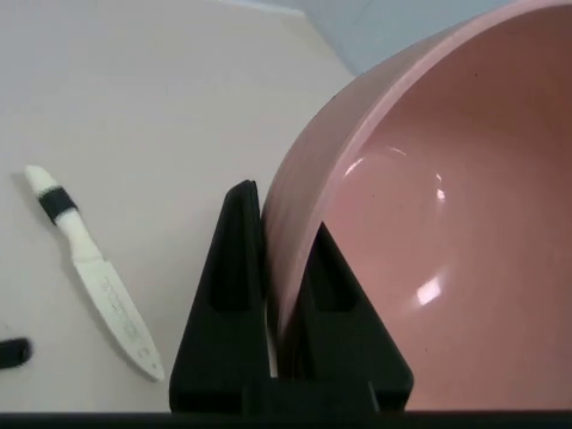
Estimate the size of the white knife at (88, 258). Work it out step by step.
True span ≈ 20.4 cm
Edges: (37, 165), (156, 379)
Apparent span = √((156 - 37)² + (379 - 165)²) = 245 px
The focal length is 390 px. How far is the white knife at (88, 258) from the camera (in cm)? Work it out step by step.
Distance = focal length · true span / apparent span = 390 · 20.4 / 245 = 32.5 cm
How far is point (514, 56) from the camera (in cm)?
11.7
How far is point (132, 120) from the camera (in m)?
0.441
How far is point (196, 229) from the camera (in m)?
0.385
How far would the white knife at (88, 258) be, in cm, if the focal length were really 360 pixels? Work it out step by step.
Distance = focal length · true span / apparent span = 360 · 20.4 / 245 = 30.0 cm
